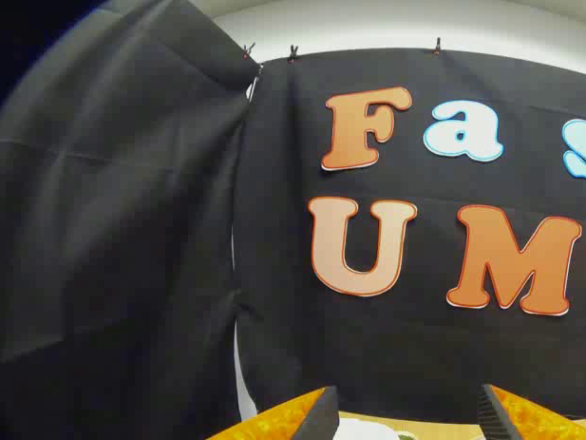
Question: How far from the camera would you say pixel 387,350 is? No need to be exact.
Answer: 77 centimeters

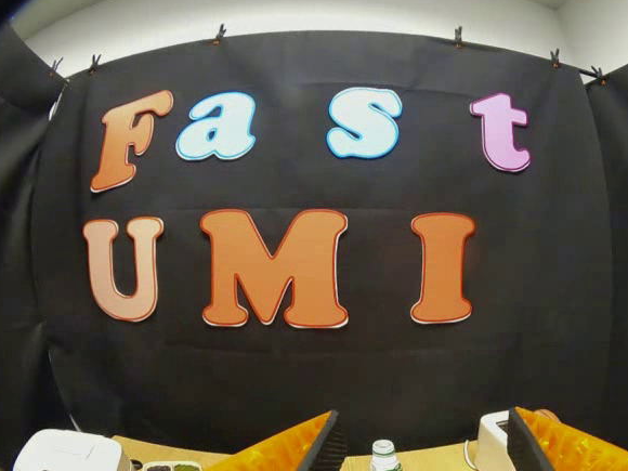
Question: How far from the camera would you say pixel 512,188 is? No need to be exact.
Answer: 83 centimeters

